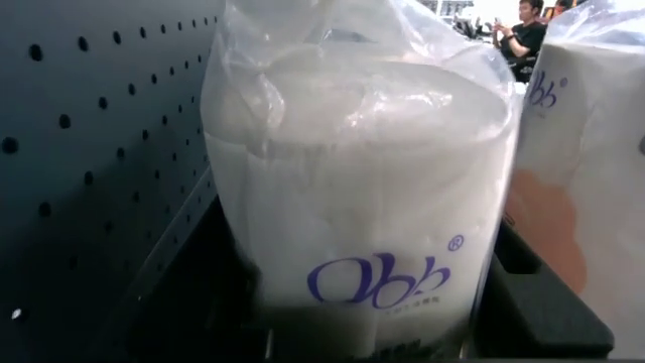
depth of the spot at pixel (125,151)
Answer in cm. approximately 18.6 cm
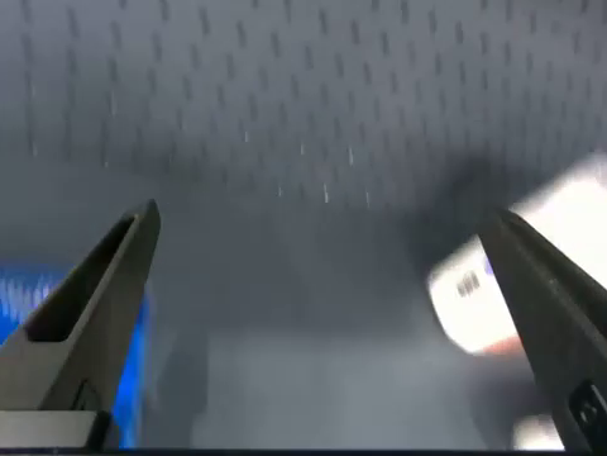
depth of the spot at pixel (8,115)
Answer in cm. approximately 29.1 cm
